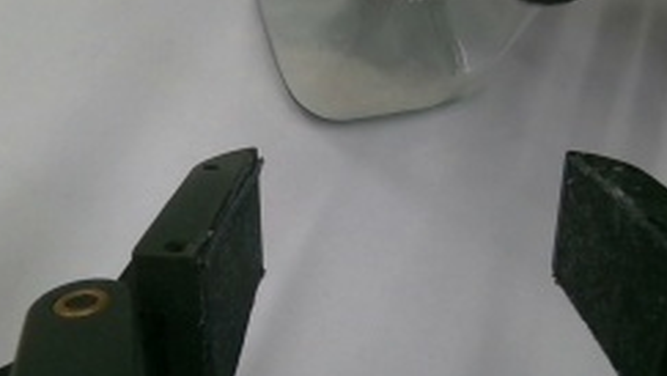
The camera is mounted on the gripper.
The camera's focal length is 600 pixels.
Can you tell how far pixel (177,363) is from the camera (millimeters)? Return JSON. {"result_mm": 74}
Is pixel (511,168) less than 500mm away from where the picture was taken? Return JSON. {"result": true}
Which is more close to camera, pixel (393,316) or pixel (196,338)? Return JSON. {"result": "pixel (196,338)"}
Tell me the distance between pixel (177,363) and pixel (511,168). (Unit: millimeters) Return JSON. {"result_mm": 159}
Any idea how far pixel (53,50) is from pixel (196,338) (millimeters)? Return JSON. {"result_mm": 145}
